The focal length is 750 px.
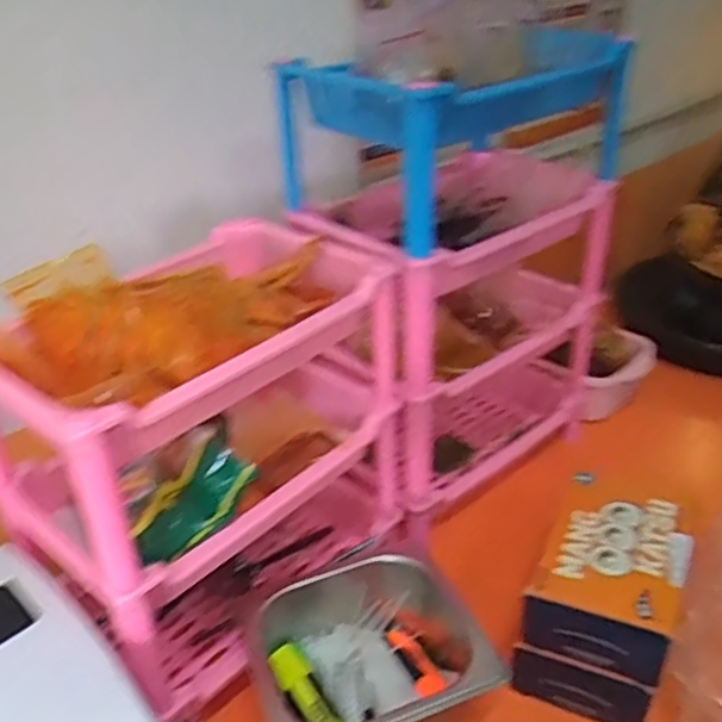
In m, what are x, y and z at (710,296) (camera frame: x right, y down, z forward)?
(0.502, -0.093, 1.071)

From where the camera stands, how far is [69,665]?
49.2 centimetres

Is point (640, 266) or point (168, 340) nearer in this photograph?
point (168, 340)

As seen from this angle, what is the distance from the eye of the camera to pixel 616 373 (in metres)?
1.001

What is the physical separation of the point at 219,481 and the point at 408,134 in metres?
0.299

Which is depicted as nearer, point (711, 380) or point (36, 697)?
point (36, 697)

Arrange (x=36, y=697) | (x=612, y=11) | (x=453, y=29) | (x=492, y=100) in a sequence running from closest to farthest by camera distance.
(x=36, y=697) < (x=453, y=29) < (x=492, y=100) < (x=612, y=11)

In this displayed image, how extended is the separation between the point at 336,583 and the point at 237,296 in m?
0.289

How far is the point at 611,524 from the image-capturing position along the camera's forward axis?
0.644 meters

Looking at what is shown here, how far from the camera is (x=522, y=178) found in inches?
34.59

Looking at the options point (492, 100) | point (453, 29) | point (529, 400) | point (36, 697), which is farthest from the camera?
point (529, 400)

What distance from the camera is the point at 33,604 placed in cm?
52.8

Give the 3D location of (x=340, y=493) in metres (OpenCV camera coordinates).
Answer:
(-0.022, 0.141, 0.795)

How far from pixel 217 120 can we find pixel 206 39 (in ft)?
0.278

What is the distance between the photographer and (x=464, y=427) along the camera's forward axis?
3.301ft

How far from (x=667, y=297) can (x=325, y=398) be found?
0.653m

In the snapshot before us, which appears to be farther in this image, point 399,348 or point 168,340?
point 399,348

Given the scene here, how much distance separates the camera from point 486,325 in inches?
34.78

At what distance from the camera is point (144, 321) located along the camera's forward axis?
1.651 ft

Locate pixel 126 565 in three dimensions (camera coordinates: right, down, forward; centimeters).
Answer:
(-15.6, 13.6, 49.6)

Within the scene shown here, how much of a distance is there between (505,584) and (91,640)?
0.519m

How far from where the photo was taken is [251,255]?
0.683m
